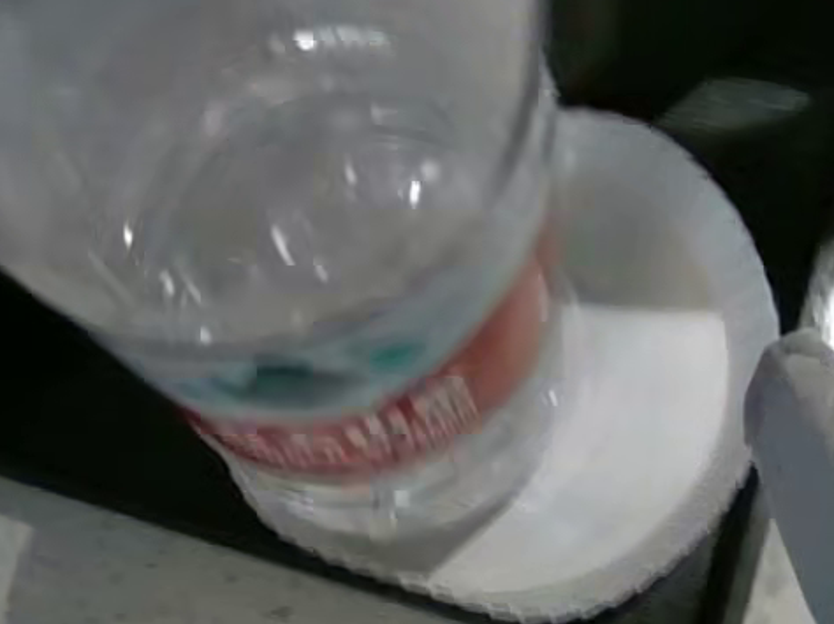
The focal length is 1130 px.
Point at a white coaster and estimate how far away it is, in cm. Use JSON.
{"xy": [667, 322], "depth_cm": 20.7}
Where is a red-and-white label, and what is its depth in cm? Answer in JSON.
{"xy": [354, 445], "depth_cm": 14.2}
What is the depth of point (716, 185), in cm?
21.7
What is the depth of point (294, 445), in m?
0.140
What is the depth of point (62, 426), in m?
0.239
